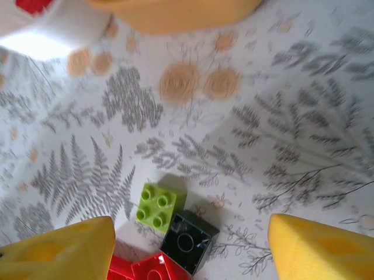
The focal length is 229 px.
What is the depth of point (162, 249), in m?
0.168
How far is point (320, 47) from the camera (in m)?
0.163
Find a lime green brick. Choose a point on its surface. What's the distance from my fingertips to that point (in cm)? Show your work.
Where the fingertips would meet: at (191, 226), depth ≈ 9.3 cm
Lime green brick: at (156, 204), depth ≈ 17.9 cm
Forward = object depth − fingertip depth = 17.9 − 9.3 = 8.6 cm
Right of the fingertips ≈ -2.6 cm
Down from the fingertips ≈ 1.5 cm
Total distance = √(forward² + right² + down²) = √(8.6² + (-2.6)² + 1.5²) = 9.1 cm
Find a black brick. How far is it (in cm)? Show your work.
Position in the image: (188, 240)
Edge pixels: (177, 263), (199, 217)
Size in the image = √((199 − 177)² + (263 − 217)²) = 51 px
Real size ≈ 3.5 cm
Depth = focal length × real size ÷ size in the image = 229 × 3.5 ÷ 51 = 15.7 cm
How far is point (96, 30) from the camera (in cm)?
24.7
